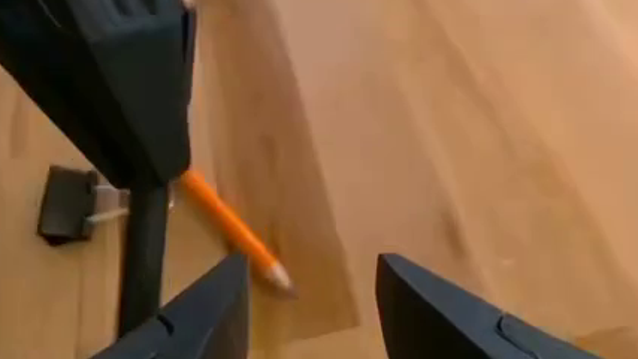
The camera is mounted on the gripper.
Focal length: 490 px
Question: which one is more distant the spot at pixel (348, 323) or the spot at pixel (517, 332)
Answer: The spot at pixel (348, 323).

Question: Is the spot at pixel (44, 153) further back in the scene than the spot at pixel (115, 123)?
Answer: Yes.

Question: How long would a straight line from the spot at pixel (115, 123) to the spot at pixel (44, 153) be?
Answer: 13.8cm.

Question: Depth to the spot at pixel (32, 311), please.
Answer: 17.9cm.

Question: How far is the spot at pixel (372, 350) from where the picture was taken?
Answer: 15.9cm.

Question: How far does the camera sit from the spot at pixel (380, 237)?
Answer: 17.9cm.

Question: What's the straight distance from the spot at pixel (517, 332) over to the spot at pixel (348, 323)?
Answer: 9.7cm.

